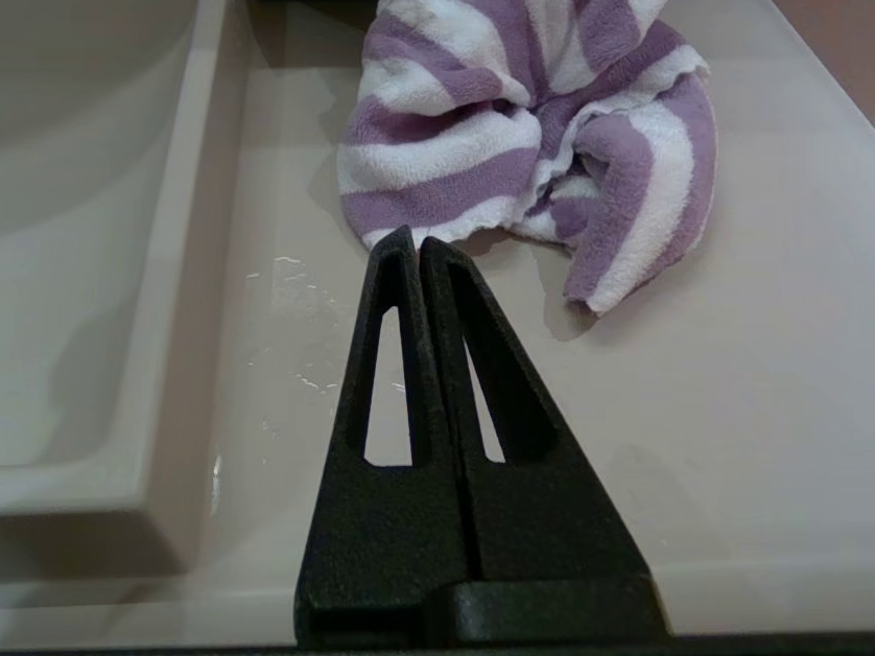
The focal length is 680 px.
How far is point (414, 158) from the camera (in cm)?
29.7
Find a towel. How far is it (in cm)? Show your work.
Position in the image: (531, 121)
Edge pixels: (364, 56), (716, 133)
Apparent size = √((716 - 364)² + (133 - 56)²) = 360 px
Physical size ≈ 16.6 cm
Depth = focal length · physical size / apparent size = 680 · 16.6 / 360 = 31.4 cm
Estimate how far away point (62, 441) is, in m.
0.29
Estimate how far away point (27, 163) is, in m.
0.42
